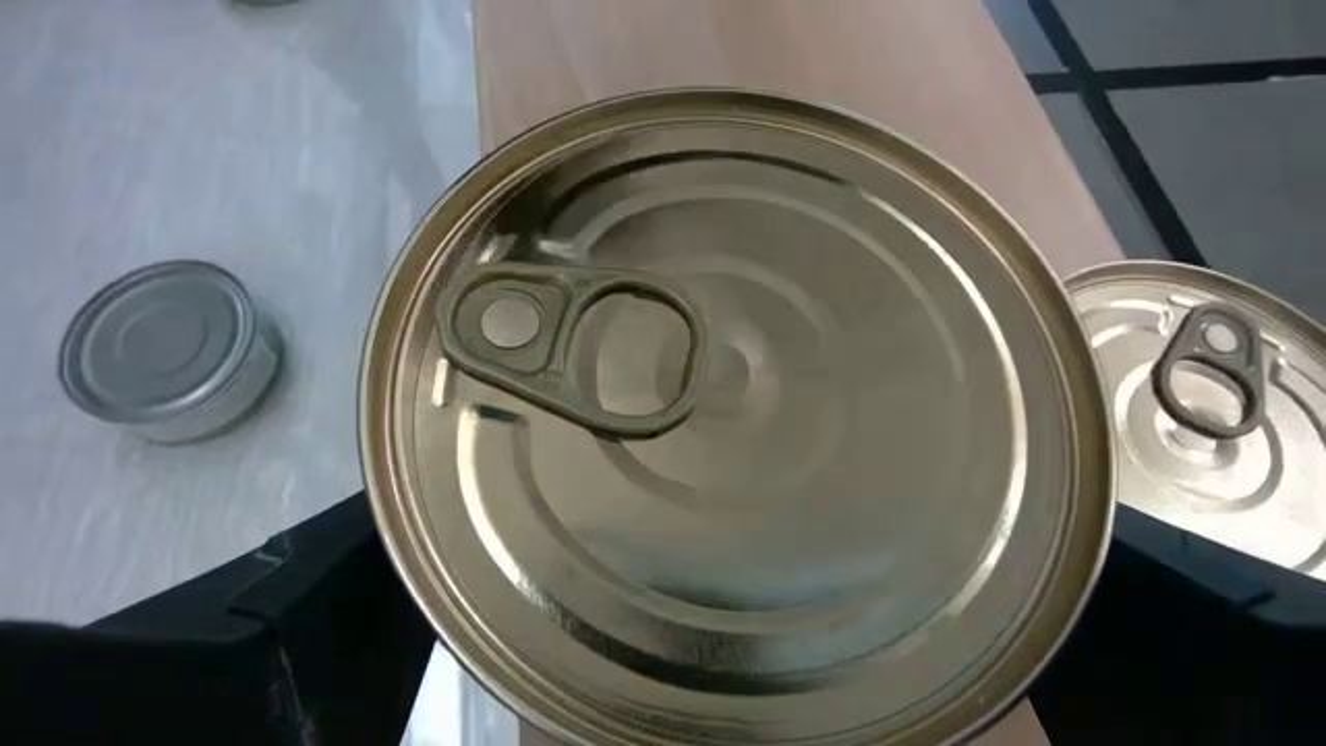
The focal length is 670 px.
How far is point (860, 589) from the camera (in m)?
0.075
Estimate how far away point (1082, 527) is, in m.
0.076
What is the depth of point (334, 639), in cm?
6.7
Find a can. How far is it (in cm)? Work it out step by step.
Position in the image: (738, 467)
Edges: (361, 416), (1105, 416)
Span in the image = 1105 − 361 = 744 px
Real span ≈ 8.7 cm
Depth = focal length × real span / span in the image = 670 × 8.7 / 744 = 7.8 cm
